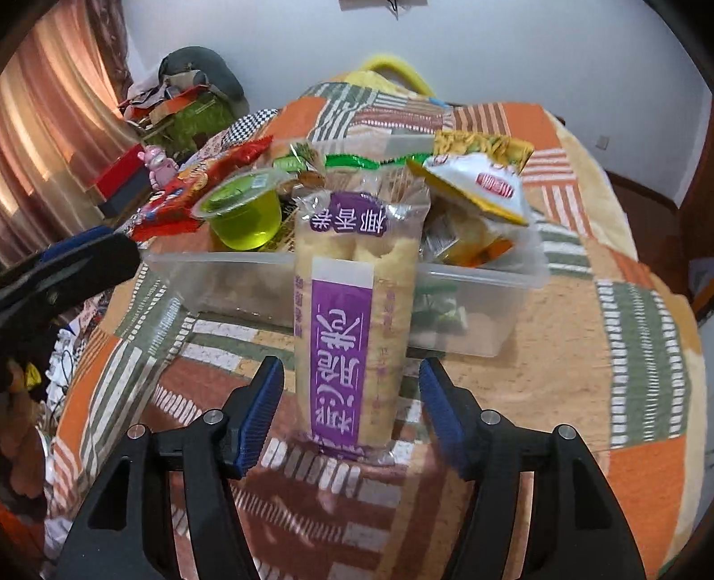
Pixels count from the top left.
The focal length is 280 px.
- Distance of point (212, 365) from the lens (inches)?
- 6.7 inches
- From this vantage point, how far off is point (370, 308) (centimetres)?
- 8.5 centimetres
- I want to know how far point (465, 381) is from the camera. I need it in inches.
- 5.5 inches
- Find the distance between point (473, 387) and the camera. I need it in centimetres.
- 13.7 centimetres
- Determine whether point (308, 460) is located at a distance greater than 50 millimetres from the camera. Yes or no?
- yes
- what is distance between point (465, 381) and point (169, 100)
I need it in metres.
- 1.695 metres
